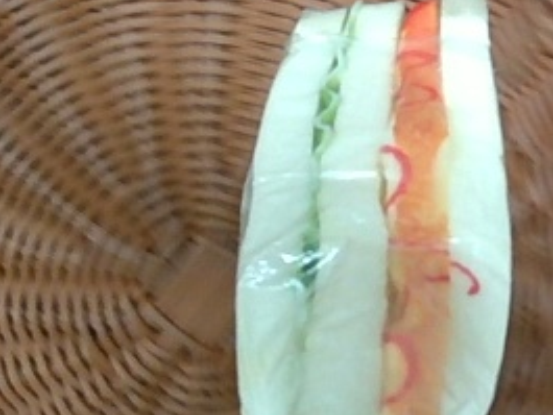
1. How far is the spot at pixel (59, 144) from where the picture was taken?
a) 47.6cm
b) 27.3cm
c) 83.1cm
b
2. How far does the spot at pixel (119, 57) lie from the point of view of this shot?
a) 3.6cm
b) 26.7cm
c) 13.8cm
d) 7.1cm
b
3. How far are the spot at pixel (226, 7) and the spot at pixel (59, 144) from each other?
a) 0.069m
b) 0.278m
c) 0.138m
a
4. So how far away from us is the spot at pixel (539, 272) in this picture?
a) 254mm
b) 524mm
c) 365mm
a
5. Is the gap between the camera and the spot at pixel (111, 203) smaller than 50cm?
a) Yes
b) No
a
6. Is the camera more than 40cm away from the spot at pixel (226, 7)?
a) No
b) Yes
a
